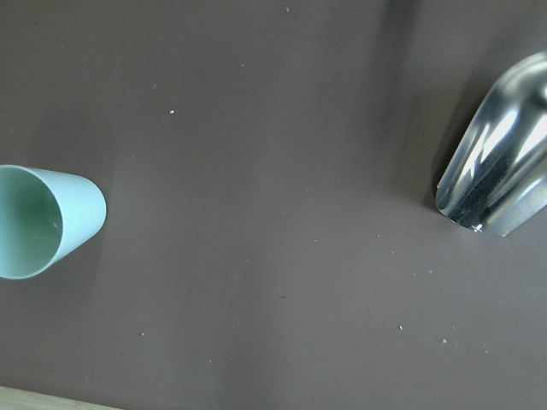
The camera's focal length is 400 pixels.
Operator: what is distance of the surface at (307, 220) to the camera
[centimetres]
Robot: ~33.9 cm.
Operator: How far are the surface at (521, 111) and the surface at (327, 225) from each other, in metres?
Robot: ~0.169 m.
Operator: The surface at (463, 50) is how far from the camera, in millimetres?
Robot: ~317 mm.
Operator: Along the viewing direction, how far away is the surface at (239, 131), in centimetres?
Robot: ~33.3 cm.
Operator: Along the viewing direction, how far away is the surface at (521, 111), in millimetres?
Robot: ~291 mm.
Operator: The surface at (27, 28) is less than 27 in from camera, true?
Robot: Yes.
